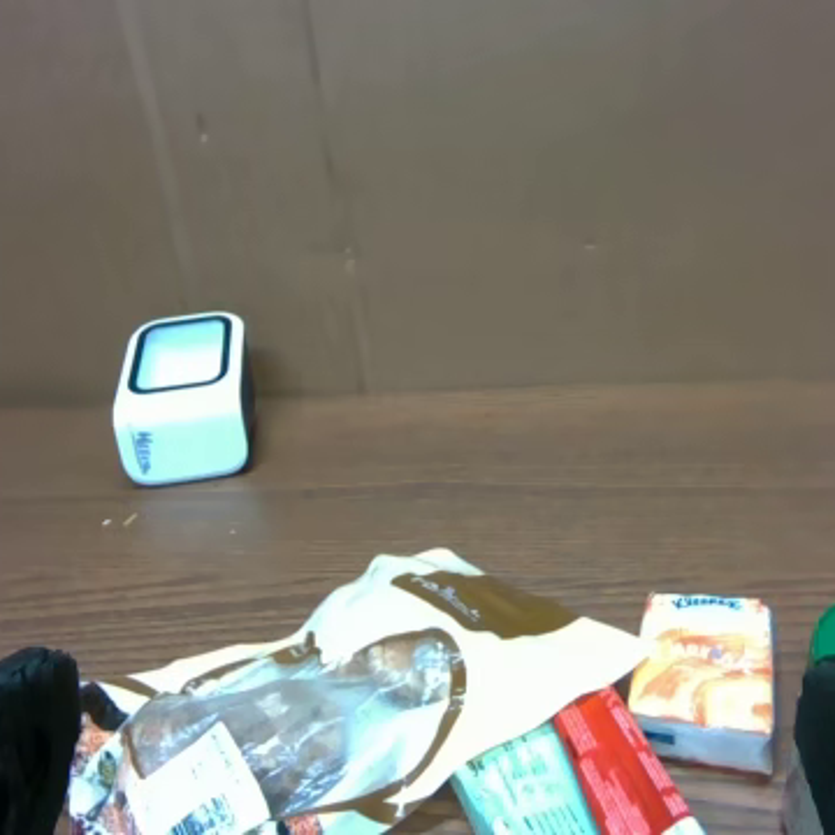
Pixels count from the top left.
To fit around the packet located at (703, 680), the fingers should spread 5.2 centimeters.
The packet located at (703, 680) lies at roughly 29.3 centimeters from the camera.
